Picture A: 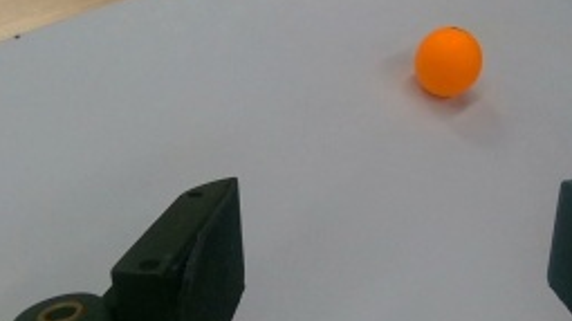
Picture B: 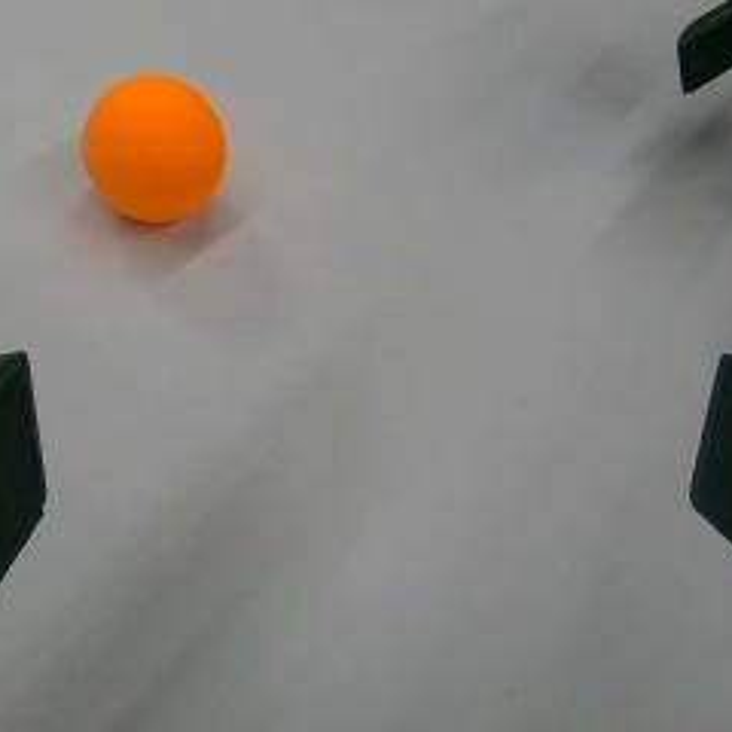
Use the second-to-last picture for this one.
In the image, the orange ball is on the right.
